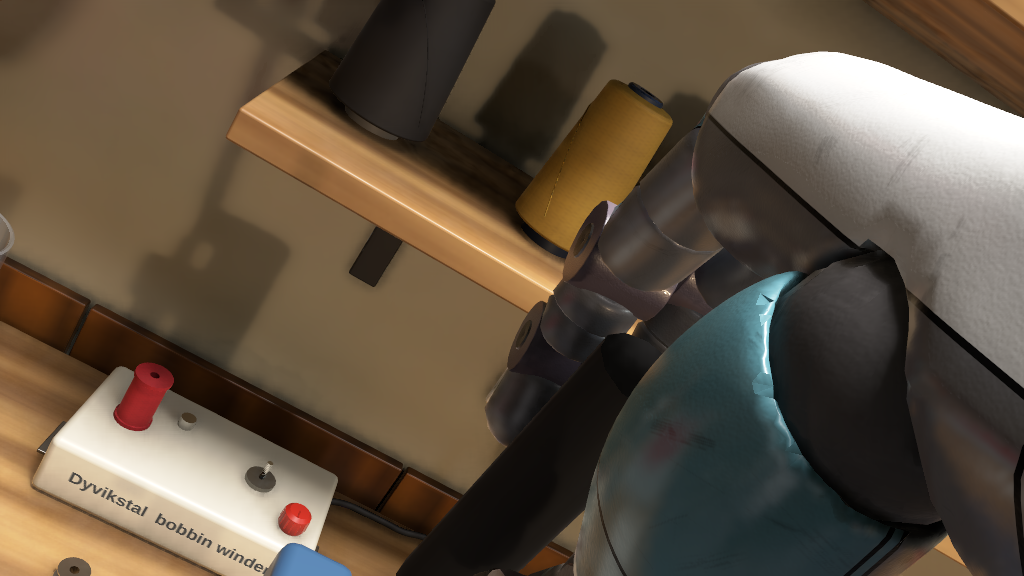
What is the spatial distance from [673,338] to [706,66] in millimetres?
491

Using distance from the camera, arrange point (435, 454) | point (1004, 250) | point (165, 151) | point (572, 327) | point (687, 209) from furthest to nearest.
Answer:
point (435, 454) → point (165, 151) → point (572, 327) → point (687, 209) → point (1004, 250)

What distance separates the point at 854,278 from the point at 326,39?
0.620 metres

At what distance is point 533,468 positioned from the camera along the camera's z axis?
20.2cm

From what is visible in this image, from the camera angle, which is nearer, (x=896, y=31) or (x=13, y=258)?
(x=896, y=31)

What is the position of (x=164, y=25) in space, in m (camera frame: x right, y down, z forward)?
(-0.259, -0.196, 0.658)

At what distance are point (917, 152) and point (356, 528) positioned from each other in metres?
0.738

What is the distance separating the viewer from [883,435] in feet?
0.289

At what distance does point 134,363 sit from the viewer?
2.487ft

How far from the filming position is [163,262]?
2.406 ft

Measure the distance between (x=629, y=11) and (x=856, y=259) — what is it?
1.920 ft

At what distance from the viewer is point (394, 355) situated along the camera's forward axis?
0.764m

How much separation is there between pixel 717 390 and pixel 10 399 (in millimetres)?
710

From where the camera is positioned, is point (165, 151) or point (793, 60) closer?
point (793, 60)

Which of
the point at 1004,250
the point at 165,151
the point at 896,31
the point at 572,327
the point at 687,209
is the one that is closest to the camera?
the point at 1004,250

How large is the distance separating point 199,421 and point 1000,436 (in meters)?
0.694

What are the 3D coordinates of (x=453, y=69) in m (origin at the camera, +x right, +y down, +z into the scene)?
(-0.036, -0.135, 0.544)

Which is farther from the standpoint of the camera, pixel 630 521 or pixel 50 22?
pixel 50 22

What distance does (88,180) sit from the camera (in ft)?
2.318

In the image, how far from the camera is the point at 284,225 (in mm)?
719

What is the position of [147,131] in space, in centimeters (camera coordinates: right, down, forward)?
(-28.5, -12.2, 69.0)

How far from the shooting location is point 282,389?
779 mm

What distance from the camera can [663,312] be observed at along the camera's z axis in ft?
0.724
